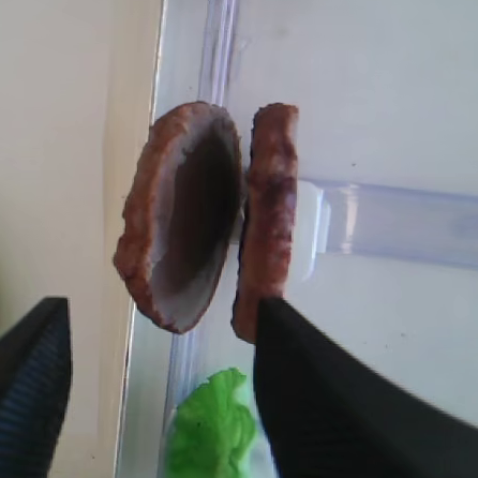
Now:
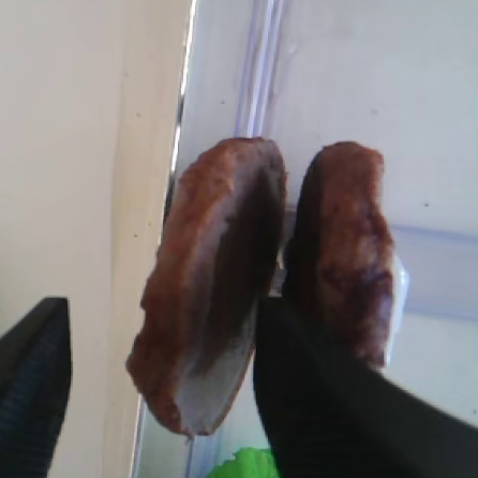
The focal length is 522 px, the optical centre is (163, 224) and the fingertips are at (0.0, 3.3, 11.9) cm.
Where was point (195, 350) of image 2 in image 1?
[162, 247]
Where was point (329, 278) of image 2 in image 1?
[252, 182]
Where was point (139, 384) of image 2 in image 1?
[122, 271]
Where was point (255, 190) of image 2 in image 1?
[208, 138]
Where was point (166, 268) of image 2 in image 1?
[140, 184]
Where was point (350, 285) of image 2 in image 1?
[266, 186]
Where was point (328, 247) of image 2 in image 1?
[252, 163]
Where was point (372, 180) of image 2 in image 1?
[287, 122]
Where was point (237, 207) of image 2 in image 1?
[192, 146]
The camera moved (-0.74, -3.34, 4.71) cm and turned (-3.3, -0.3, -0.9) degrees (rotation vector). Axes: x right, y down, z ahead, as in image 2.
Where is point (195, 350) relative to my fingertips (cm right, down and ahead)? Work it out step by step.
Match in image 1: (162, 247)
Lens distortion: small
Without the rotation = (162, 247) rotated by (3.3, 0.3, 0.9) degrees = (165, 217)
Shift in y = 217 − 350 = -133 px
Pixels from centre = 217 − 224 = -7 px
Depth = (focal length × move down − pixels from centre × move ahead) ÷ shift = (522 × (-3.34) − (-7) × 4.71) ÷ (-133) = (-1743.48 − (-32.97)) ÷ (-133) = -1710.51 ÷ (-133) = 12.9 cm
Right of the camera = (x − centre x) × depth ÷ focal length = (195 − 163) × 12.9 ÷ 522 = 0.8 cm
Down from the camera = (y − centre y) × depth ÷ focal length = (350 − 224) × 12.9 ÷ 522 = 3.1 cm
From the fingertips = (right, down, depth) − fingertips = (0.8, 3.1, 12.9) − (0.0, 3.3, 11.9) = (0.8, -0.2, 1.0) cm
Would closing now pinch that exact spot? maybe
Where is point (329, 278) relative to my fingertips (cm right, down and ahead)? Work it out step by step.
Match in image 1: (252, 182)
Lens distortion: small
Without the rotation = (252, 182) rotated by (3.3, 0.3, 0.9) degrees = (256, 153)
Shift in y = 153 − 278 = -125 px
Pixels from centre = 153 − 224 = -71 px
Depth = (focal length × move down − pixels from centre × move ahead) ÷ shift = (522 × (-3.34) − (-71) × 4.71) ÷ (-125) = (-1743.48 − (-334.41)) ÷ (-125) = -1409.07 ÷ (-125) = 11.3 cm
Right of the camera = (x − centre x) × depth ÷ focal length = (329 − 163) × 11.3 ÷ 522 = 3.6 cm
Down from the camera = (y − centre y) × depth ÷ focal length = (278 − 224) × 11.3 ÷ 522 = 1.2 cm
From the fingertips = (right, down, depth) − fingertips = (3.6, 1.2, 11.3) − (0.0, 3.3, 11.9) = (3.6, -2.1, -0.6) cm
Would closing now pinch that exact spot? no
